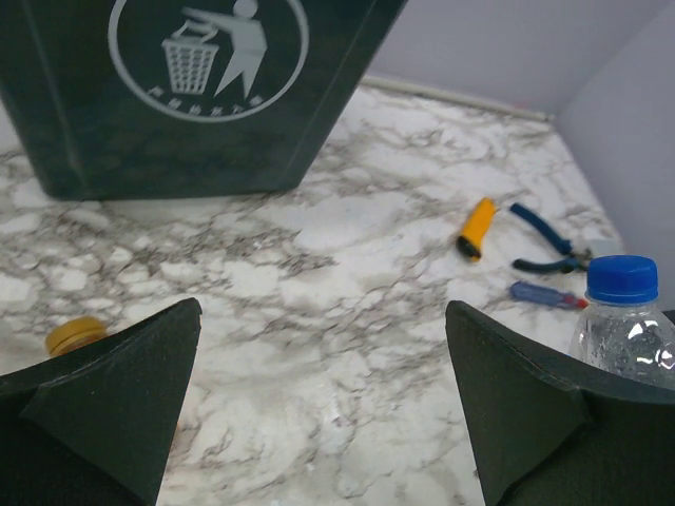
> Can you tell if point (12,354) is closer to the camera than point (164,358)? Answer yes or no.
no
> Can you tell if point (80,239) is closer to the camera than point (110,137)? Answer yes or no.
no
> Point (220,130) and point (164,358): distance (meters)? Roughly is fine.
0.28 meters
> Give the 3D distance separating point (37,206) and point (80,239). Give it in meters. Roughly is fine.
About 0.05 meters, straight-line.
> Could you estimate how far point (220,130) is from the camera (meters)? Roughly is fine.
The depth is 0.35 meters.
